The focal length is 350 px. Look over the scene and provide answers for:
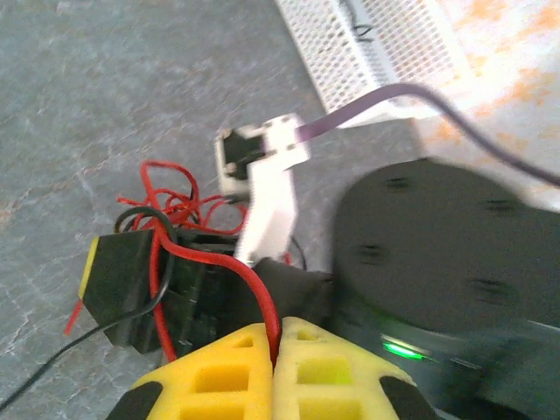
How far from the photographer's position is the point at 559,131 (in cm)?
47.7

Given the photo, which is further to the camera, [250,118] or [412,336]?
[250,118]

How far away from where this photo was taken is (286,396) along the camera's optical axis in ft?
0.19

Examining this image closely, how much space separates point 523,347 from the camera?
3.06 inches

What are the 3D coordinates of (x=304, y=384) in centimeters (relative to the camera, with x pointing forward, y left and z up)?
(6.2, -0.5, -3.2)

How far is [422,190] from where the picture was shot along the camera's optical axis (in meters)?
0.10

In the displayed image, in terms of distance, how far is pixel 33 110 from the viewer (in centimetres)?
27.9

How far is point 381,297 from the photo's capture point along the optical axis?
0.262 feet

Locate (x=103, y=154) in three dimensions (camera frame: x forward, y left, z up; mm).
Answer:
(298, 150, 49)

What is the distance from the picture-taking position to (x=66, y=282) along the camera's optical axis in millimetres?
256

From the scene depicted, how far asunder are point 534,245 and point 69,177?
1.000 feet

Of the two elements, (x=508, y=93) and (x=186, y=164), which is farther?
(x=508, y=93)

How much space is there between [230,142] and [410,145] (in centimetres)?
46.3

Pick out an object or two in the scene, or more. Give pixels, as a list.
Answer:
- red cable [220,262]

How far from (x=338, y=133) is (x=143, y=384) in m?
0.45

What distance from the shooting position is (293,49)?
478 mm

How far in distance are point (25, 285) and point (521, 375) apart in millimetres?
286

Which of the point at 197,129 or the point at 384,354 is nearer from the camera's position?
the point at 384,354
